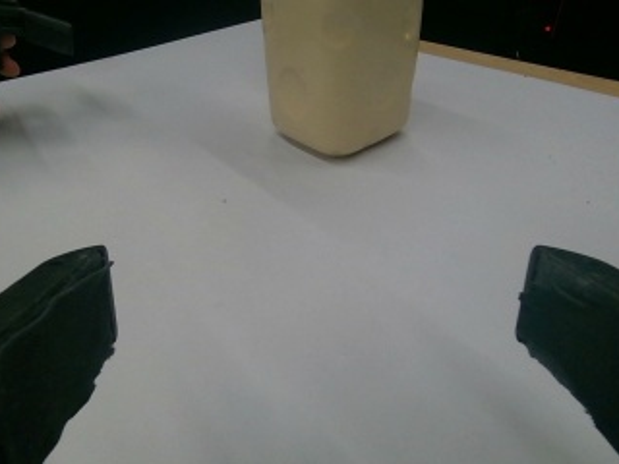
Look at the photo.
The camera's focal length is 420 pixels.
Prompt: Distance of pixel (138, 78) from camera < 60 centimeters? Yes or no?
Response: yes

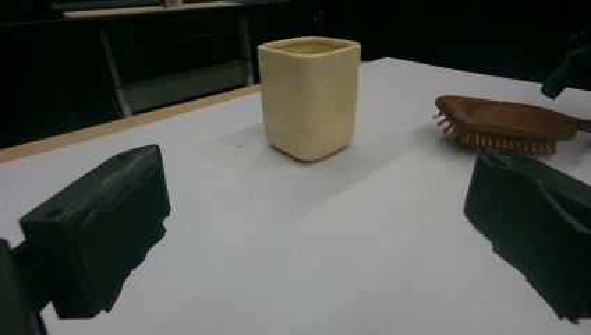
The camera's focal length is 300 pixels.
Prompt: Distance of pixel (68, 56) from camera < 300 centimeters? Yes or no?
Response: yes

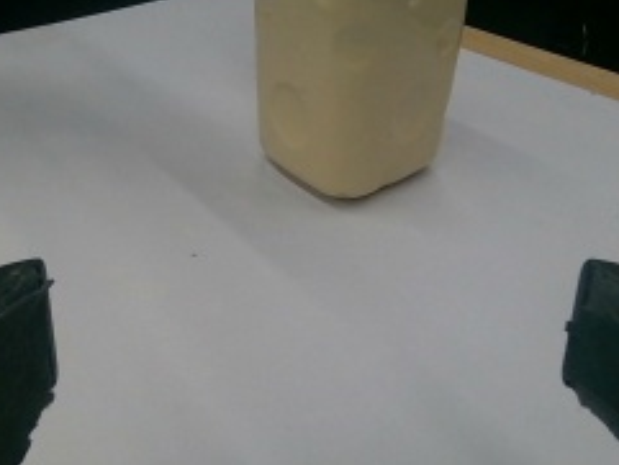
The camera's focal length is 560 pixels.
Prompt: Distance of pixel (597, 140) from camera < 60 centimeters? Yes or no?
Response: yes

